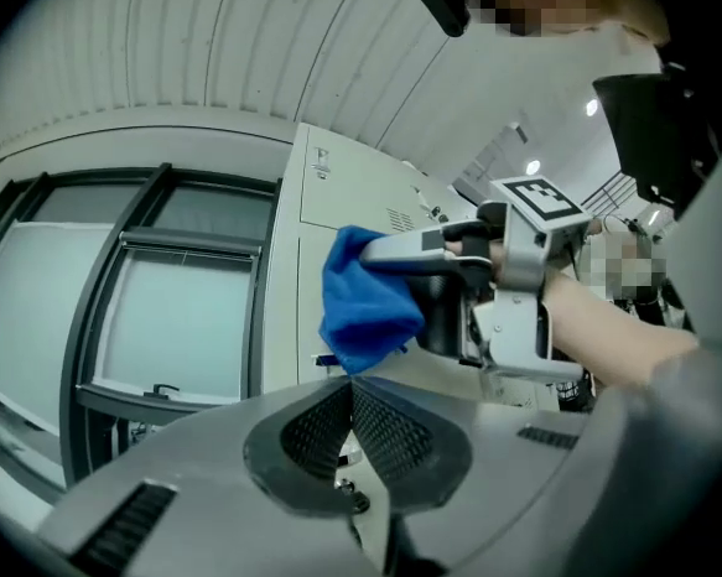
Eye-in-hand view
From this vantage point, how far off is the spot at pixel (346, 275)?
170 mm.
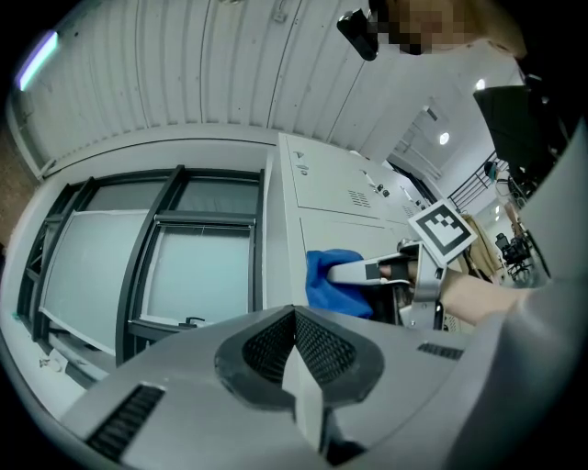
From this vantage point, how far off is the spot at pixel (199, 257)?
890 mm.
